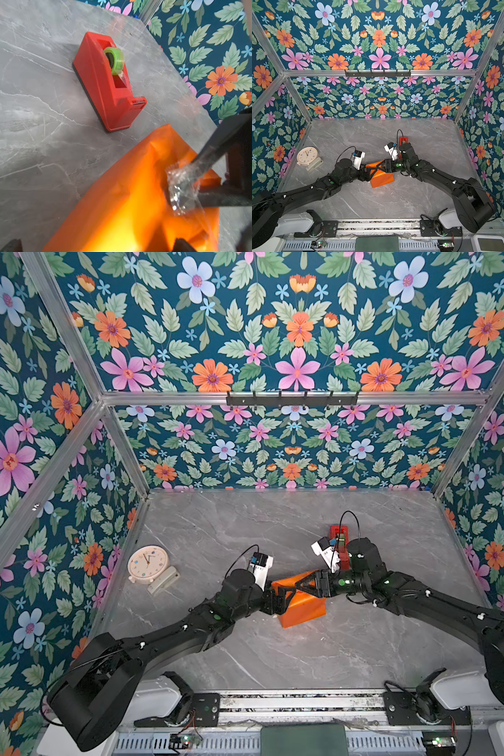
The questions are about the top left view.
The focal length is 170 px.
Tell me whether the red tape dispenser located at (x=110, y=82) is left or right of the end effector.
From what I can see, right.
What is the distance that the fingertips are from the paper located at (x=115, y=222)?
I estimate 1.9 cm.
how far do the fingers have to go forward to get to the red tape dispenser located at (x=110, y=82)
That'd be 22.8 cm.
